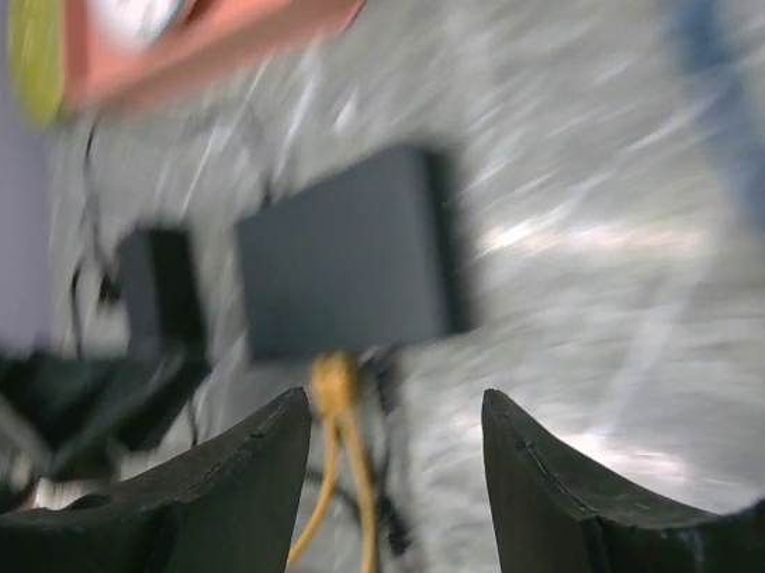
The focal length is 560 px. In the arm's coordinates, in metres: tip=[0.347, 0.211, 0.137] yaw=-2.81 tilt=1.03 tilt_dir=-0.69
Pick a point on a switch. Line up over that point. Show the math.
Switch: at (346, 267)
Where the gripper would land: (589, 364)
Gap right in the image ≈ -0.123 m
Gap up in the image ≈ 0.046 m
Image right, in the arm's axes = (cos(yaw), sin(yaw)) = (cos(-2.81), sin(-2.81)) = (-0.946, -0.326)
Image up, in the arm's axes = (-sin(yaw), cos(yaw)) = (0.326, -0.946)
Move = gap right × image right + gap up × image up = -0.123 × (-0.946, -0.326) + 0.046 × (0.326, -0.946) = (0.131, -0.003) m
Goal = tip + move = (0.347, 0.211) + (0.131, -0.003) = (0.478, 0.208) m
Length of the move = √(0.131² + (-0.003)²) = 0.131 m
Lined up before moving (within 0.02 m)? 0.131 ≥ 0.02, so no
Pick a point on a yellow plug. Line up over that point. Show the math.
Yellow plug: at (329, 379)
Where the gripper would land: (589, 364)
Gap right in the image ≈ -0.150 m
Gap up in the image ≈ -0.018 m
Image right, in the arm's axes = (cos(yaw), sin(yaw)) = (cos(-2.81), sin(-2.81)) = (-0.946, -0.326)
Image up, in the arm's axes = (-sin(yaw), cos(yaw)) = (0.326, -0.946)
Move = gap right × image right + gap up × image up = -0.150 × (-0.946, -0.326) + (-0.018) × (0.326, -0.946) = (0.136, 0.066) m
Goal = tip + move = (0.347, 0.211) + (0.136, 0.066) = (0.483, 0.277) m
Length of the move = √(0.136² + 0.066²) = 0.151 m
Lined up before moving (within 0.02 m)? 0.151 ≥ 0.02, so no
